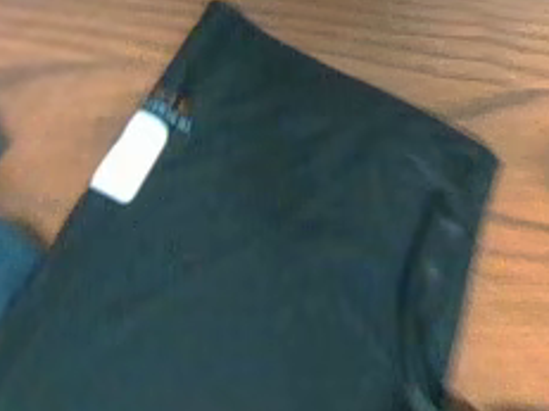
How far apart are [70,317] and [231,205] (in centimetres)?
7.8

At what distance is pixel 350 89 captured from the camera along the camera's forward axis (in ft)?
1.180

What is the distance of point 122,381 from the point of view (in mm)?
321

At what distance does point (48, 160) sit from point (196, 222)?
6.6 cm

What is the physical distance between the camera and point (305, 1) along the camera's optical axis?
0.373 m

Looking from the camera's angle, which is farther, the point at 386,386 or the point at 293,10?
the point at 293,10

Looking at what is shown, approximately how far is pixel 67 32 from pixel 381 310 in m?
0.183

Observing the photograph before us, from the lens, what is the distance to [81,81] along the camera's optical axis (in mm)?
359

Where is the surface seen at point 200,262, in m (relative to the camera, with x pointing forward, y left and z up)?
(0.335, 0.029, -0.024)

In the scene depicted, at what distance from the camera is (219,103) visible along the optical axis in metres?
0.354

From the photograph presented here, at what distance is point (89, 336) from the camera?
32.6 centimetres

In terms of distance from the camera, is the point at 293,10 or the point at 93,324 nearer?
the point at 93,324

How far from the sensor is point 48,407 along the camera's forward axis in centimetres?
31.8

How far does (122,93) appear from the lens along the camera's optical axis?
35.8 cm

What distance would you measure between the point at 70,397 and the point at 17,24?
16.3cm

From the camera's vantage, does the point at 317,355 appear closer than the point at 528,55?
Yes

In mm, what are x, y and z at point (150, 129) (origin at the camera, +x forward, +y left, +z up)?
(349, 50, 32)

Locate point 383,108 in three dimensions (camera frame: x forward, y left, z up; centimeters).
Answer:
(35.8, -5.1, 4.5)

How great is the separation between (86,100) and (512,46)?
19.8 centimetres

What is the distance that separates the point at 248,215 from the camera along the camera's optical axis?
34.1 cm

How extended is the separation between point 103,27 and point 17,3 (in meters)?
0.037
